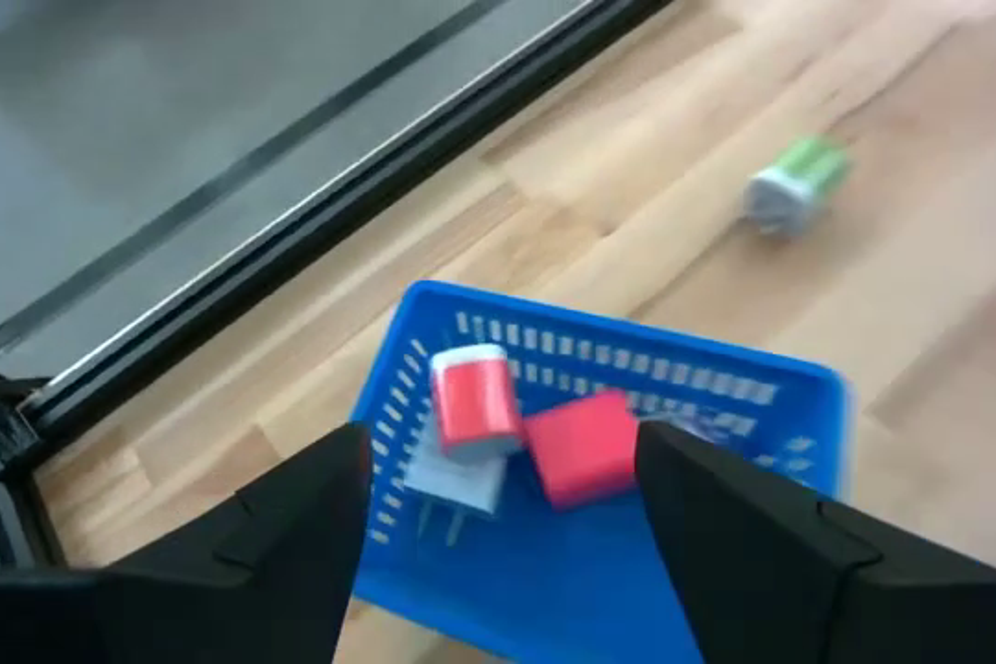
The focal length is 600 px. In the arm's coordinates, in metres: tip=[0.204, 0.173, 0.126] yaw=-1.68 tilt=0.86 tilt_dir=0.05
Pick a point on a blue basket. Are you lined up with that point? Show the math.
Blue basket: pixel (548, 589)
Going straight down, the gripper lands at: (546, 555)
Offset right in the picture ≈ 0.000 m
Offset up in the picture ≈ -0.013 m
Picture right, in the arm's axes = (cos(yaw), sin(yaw)) = (cos(-1.68), sin(-1.68)) = (-0.109, -0.994)
Picture up, in the arm's axes = (-sin(yaw), cos(yaw)) = (0.994, -0.109)
Move = offset right × picture right + offset up × picture up = 0.000 × (-0.109, -0.994) + (-0.013) × (0.994, -0.109) = (-0.013, 0.001) m
New position = tip + move = (0.204, 0.173) + (-0.013, 0.001) = (0.191, 0.174) m
Distance to move = √((-0.013)² + 0.001²) = 0.013 m
Lined up (within 0.02 m)? 0.013 < 0.02, so yes
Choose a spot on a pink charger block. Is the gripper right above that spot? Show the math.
Pink charger block: pixel (581, 434)
Going straight down, the gripper lands at: (546, 555)
Offset right in the picture ≈ 0.018 m
Offset up in the picture ≈ 0.038 m
Picture right, in the arm's axes = (cos(yaw), sin(yaw)) = (cos(-1.68), sin(-1.68)) = (-0.109, -0.994)
Picture up, in the arm's axes = (-sin(yaw), cos(yaw)) = (0.994, -0.109)
Move = offset right × picture right + offset up × picture up = 0.018 × (-0.109, -0.994) + 0.038 × (0.994, -0.109) = (0.036, -0.022) m
New position = tip + move = (0.204, 0.173) + (0.036, -0.022) = (0.240, 0.151) m
Distance to move = √(0.036² + (-0.022)²) = 0.042 m
Lined up (within 0.02 m)? 0.042 ≥ 0.02, so no
